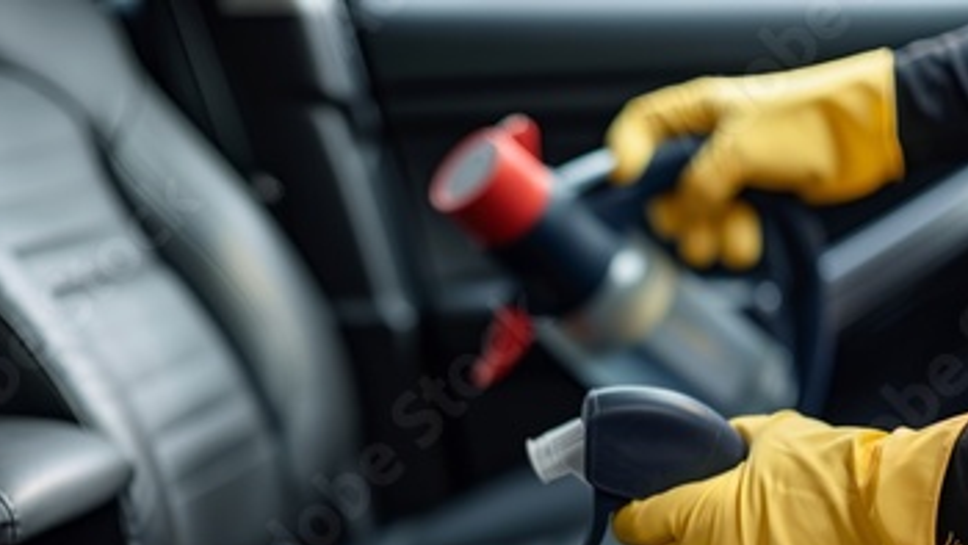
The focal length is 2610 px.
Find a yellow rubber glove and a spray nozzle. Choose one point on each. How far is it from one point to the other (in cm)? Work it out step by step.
Yellow rubber glove: pixel (814, 540), depth ≈ 132.5 cm
Spray nozzle: pixel (634, 452), depth ≈ 138.0 cm
Difference across the image ≈ 9.8 cm
Depth difference = 138.0 - 132.5 = 5.5 cm
Distance = √(difference across the image² + depth difference²) = √(9.8² + 5.5²) = 11.2 cm
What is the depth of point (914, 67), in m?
1.69
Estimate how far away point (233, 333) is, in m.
2.04
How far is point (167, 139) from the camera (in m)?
2.06
